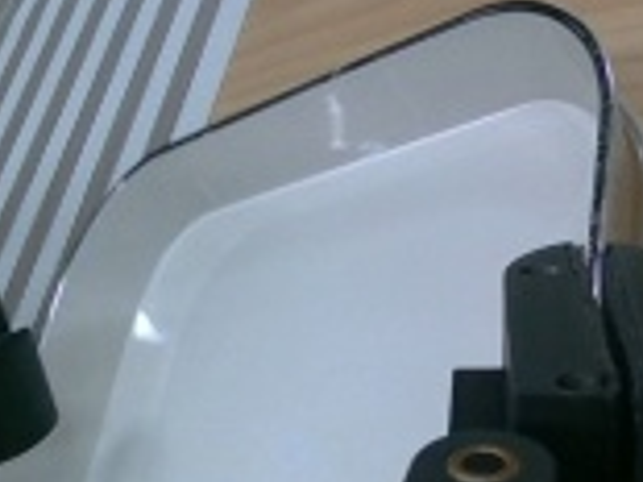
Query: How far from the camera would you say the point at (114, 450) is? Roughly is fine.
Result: 9in
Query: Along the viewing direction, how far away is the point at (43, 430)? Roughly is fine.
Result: 8in
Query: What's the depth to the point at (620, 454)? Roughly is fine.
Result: 3in
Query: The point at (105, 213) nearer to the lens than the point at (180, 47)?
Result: yes
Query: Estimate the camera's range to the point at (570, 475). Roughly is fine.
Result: 3in
